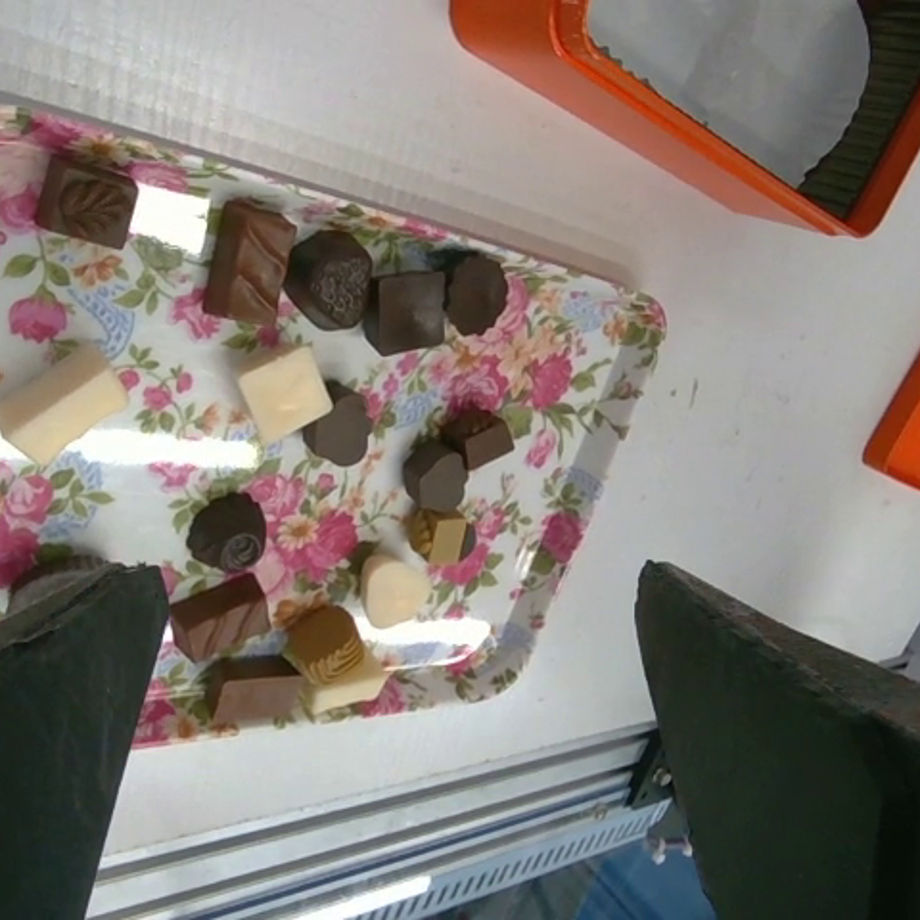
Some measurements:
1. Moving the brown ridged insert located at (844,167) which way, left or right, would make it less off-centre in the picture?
left
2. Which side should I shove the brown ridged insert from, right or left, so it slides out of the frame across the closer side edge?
left
